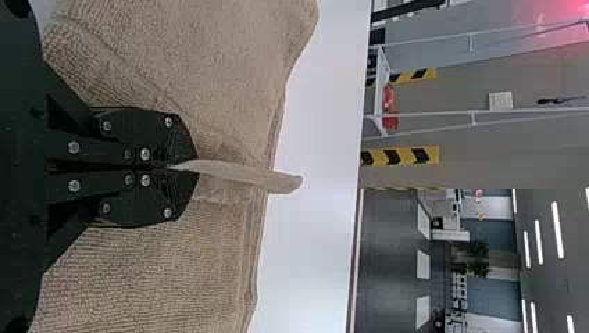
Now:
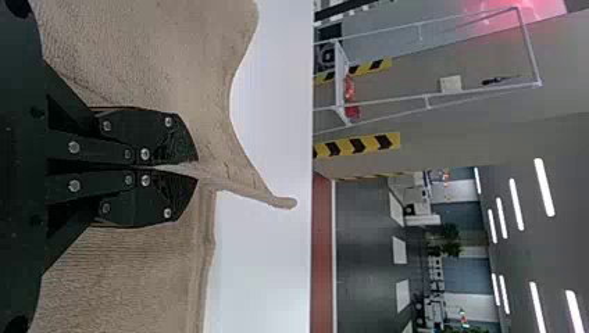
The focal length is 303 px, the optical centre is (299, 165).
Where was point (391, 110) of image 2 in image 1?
[431, 123]
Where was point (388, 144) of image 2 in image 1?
[425, 159]
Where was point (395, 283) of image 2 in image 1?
[416, 298]
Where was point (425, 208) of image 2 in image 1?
[454, 223]
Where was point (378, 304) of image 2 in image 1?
[397, 319]
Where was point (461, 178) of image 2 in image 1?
[497, 194]
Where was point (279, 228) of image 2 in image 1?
[321, 270]
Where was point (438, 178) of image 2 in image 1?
[470, 192]
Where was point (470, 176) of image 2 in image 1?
[506, 194]
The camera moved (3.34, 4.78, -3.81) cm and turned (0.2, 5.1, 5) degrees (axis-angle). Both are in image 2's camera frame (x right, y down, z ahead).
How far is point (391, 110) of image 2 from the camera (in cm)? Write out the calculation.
In image 1: (431, 123)
Lens distortion: small
With the camera's turn undone = (431, 123) rotated by (-0.2, -5.1, -5) degrees = (396, 116)
Disparity in y = 116 − 110 = 6 px, too small to triangulate
Estimated depth ≈ 211.2 cm
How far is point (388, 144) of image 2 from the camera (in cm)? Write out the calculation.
In image 1: (425, 159)
Lens distortion: small
With the camera's turn undone = (425, 159) rotated by (-0.2, -5.1, -5) degrees = (394, 151)
Disparity in y = 151 − 144 = 7 px, too small to triangulate
Estimated depth ≈ 214.3 cm
